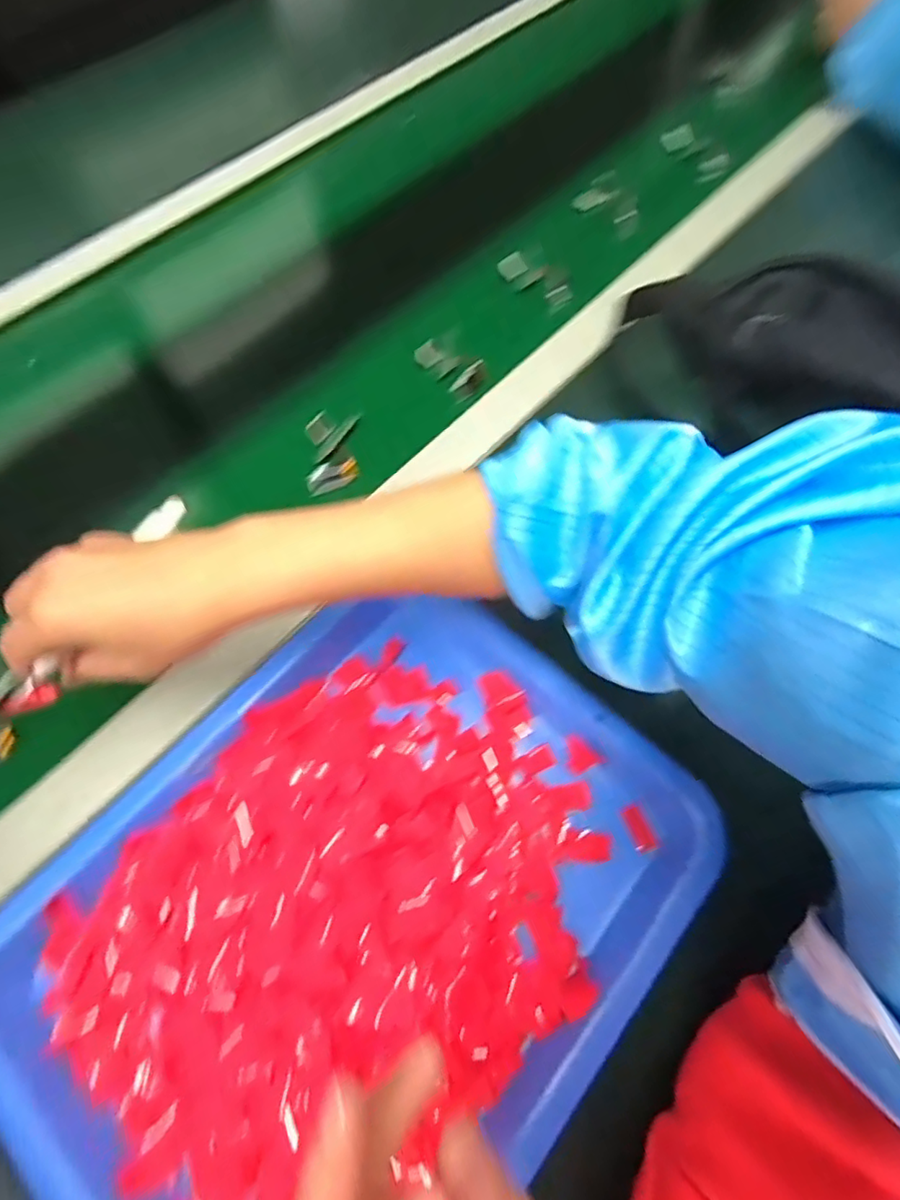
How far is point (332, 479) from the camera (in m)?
0.43
